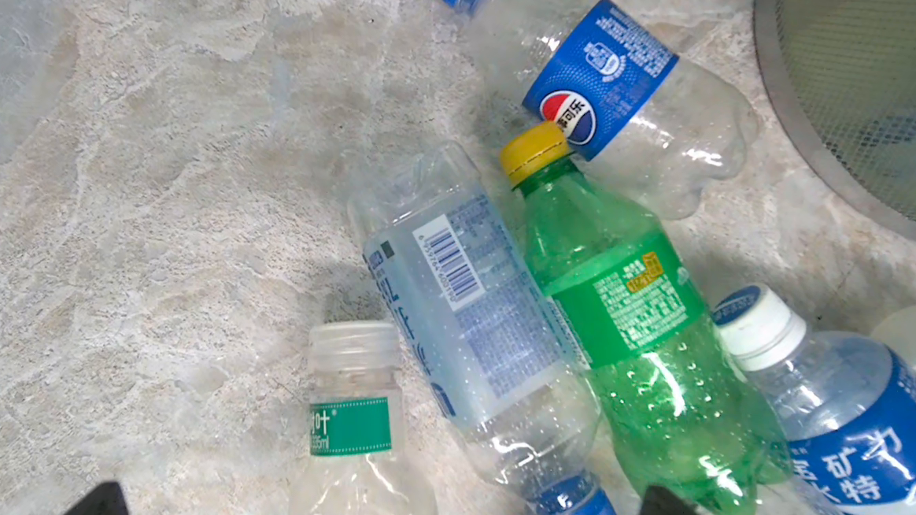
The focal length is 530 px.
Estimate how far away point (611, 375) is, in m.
0.209
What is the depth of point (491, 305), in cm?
20.4
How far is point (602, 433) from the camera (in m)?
0.253
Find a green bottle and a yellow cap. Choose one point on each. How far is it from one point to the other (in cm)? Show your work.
Green bottle: pixel (699, 441), depth ≈ 19.8 cm
Yellow cap: pixel (537, 149), depth ≈ 23.0 cm
Offset in the image plane ≈ 11.7 cm
Depth offset = 23.0 − 19.8 = 3.2 cm
Straight-line distance = √(offset in the image plane² + depth offset²) = √(11.7² + 3.2²) = 12.1 cm
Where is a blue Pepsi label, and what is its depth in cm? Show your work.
Location: (610, 64)
Edge pixels: (560, 47), (636, 112)
Size in pixels = √((636 − 560)² + (112 − 47)²) = 100 px
True size ≈ 4.1 cm
Depth = focal length × true size ÷ size in pixels = 530 × 4.1 ÷ 100 = 21.7 cm
